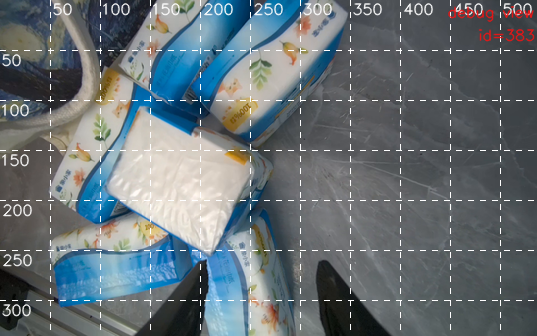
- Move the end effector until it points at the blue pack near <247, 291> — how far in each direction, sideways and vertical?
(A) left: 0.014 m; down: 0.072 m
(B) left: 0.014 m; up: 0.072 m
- A
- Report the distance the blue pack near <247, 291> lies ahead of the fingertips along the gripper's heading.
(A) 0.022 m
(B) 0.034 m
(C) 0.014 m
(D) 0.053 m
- B
